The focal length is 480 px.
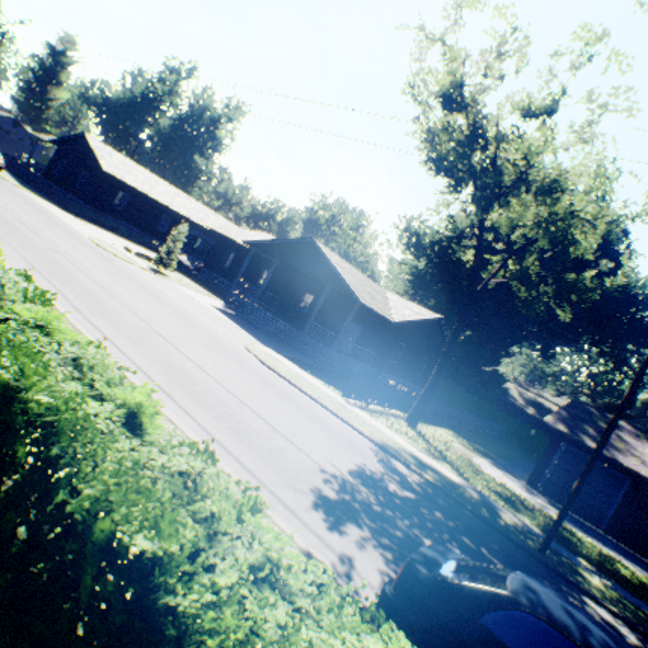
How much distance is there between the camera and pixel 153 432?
14.5ft

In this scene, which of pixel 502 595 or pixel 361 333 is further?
pixel 361 333

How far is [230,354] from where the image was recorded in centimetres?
1866

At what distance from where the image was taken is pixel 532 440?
149ft

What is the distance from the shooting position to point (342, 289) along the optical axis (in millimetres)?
29436

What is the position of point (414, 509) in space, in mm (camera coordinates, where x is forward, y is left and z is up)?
(11862, -2264, -4607)

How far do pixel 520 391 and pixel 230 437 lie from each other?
186 ft

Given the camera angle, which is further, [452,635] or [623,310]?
[623,310]

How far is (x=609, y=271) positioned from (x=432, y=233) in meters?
18.5

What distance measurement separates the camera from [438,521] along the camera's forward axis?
11.9 m

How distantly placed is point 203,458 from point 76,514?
116cm

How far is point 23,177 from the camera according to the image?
45.4 m

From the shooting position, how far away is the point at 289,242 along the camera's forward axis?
1265 inches

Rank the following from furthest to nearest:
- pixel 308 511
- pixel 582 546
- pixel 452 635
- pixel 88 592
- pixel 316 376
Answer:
pixel 316 376 > pixel 582 546 > pixel 308 511 > pixel 452 635 > pixel 88 592

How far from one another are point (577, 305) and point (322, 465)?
49.4 m

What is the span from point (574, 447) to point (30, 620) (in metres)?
26.8

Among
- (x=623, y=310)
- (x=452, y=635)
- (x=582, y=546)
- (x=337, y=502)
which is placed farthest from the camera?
(x=623, y=310)

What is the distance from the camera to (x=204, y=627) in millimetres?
2684

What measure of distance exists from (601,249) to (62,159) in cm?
5331

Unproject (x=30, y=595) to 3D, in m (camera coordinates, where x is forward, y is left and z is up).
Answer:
(3.50, 2.06, -1.92)

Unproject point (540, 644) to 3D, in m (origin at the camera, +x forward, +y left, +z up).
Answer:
(5.02, -2.30, -3.40)

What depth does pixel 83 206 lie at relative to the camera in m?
43.7

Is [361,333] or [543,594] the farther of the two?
[361,333]
